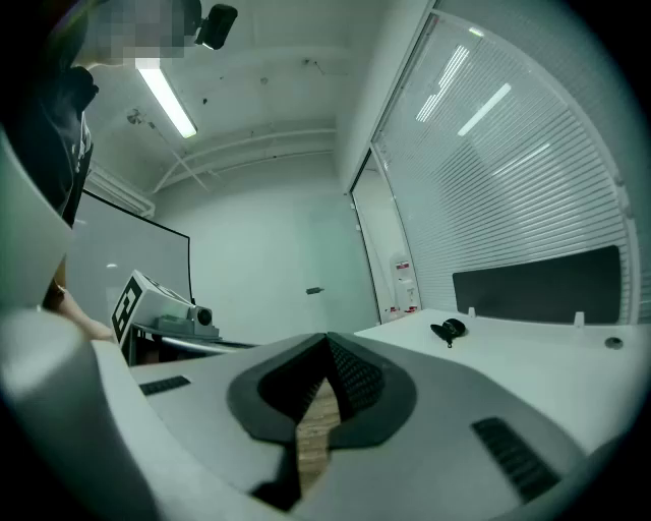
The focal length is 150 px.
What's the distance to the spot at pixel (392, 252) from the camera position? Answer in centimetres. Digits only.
231.8
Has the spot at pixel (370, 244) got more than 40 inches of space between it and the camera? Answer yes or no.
yes
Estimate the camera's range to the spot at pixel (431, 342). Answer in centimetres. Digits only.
53.9
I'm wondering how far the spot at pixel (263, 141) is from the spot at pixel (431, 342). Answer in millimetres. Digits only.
3149
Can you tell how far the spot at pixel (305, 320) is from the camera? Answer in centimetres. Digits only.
185.1
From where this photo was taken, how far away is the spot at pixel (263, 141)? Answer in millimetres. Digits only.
2067
